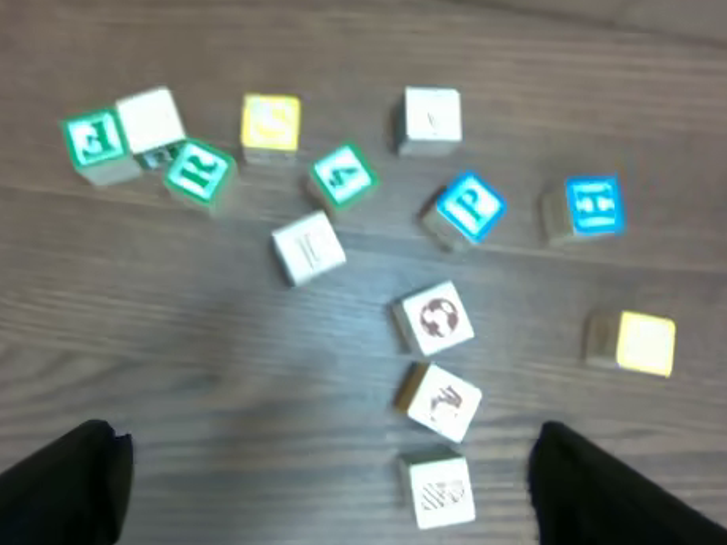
Query: How far off is the green-faced cube at pixel column 95, row 138 from whoever took this picture?
Result: About 259 mm.
Query: How far back from the lens is the white cube at pixel column 148, row 118?
Result: It's about 264 mm away.
Query: In this picture, how far from the camera is the yellow cube at pixel column 271, row 124?
Result: The yellow cube at pixel column 271, row 124 sits about 274 mm away.
Query: From this vantage point, how far off is the surface at column 377, row 41?
Result: About 325 mm.
Query: How far away does the surface at column 388, row 320 sit from the point where this was shot?
Result: 303 mm.
Query: depth from camera for the surface at column 178, row 95
Result: About 300 mm.
Query: How much is the distance from the green-faced cube at pixel column 95, row 138 to the yellow cube at pixel column 271, row 124?
Result: Estimated: 94 mm.
